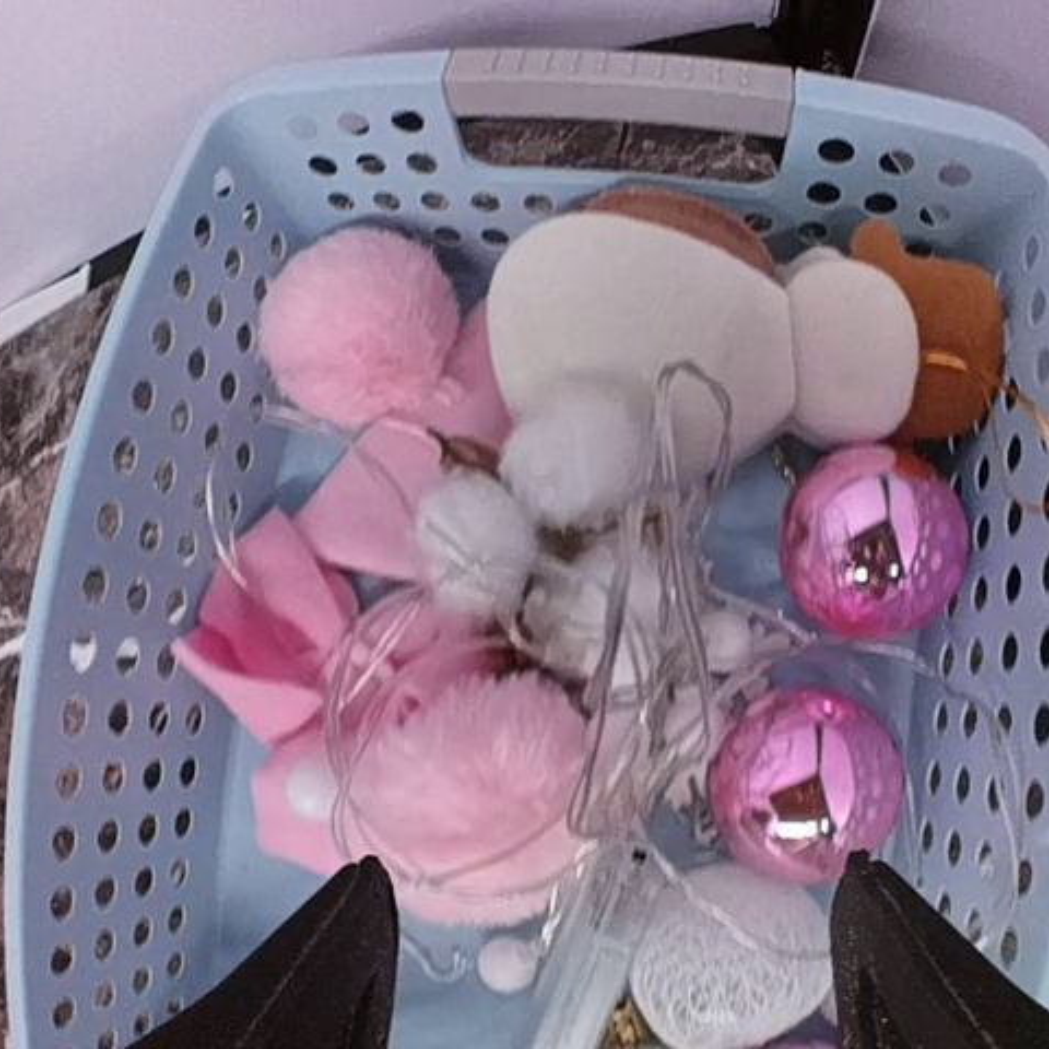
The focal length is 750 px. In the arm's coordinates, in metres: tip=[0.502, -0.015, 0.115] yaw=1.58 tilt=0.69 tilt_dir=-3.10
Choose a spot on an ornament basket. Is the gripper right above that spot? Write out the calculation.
Ornament basket: pixel (143, 890)
Spot straight below the gripper: (624, 823)
Offset right in the image ~ -0.125 m
Offset up in the image ~ -0.026 m
Image right, in the arm's axes = (cos(yaw), sin(yaw)) = (cos(1.58), sin(1.58)) = (-0.009, 1.000)
Image up, in the arm's axes = (-sin(yaw), cos(yaw)) = (-1.000, -0.009)
Move = offset right * image right + offset up * image up = -0.125 * (-0.009, 1.000) + (-0.026) * (-1.000, -0.009) = (0.027, -0.125) m
New position = tip + move = (0.502, -0.015) + (0.027, -0.125) = (0.529, -0.140) m
Distance to move = sqrt(0.027**2 + (-0.125)**2) = 0.128 m
Lined up (within 0.02 m)? 0.128 >= 0.02, so no
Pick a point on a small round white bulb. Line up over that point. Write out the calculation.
Small round white bulb: pixel (508, 962)
Spot straight below the gripper: (624, 823)
Offset right in the image ~ -0.031 m
Offset up in the image ~ -0.043 m
Image right, in the arm's axes = (cos(yaw), sin(yaw)) = (cos(1.58), sin(1.58)) = (-0.009, 1.000)
Image up, in the arm's axes = (-sin(yaw), cos(yaw)) = (-1.000, -0.009)
Move = offset right * image right + offset up * image up = -0.031 * (-0.009, 1.000) + (-0.043) * (-1.000, -0.009) = (0.043, -0.031) m
New position = tip + move = (0.502, -0.015) + (0.043, -0.031) = (0.545, -0.046) m
Distance to move = sqrt(0.043**2 + (-0.031)**2) = 0.053 m
Lined up before the move (within 0.02 m)? 0.053 >= 0.02, so no
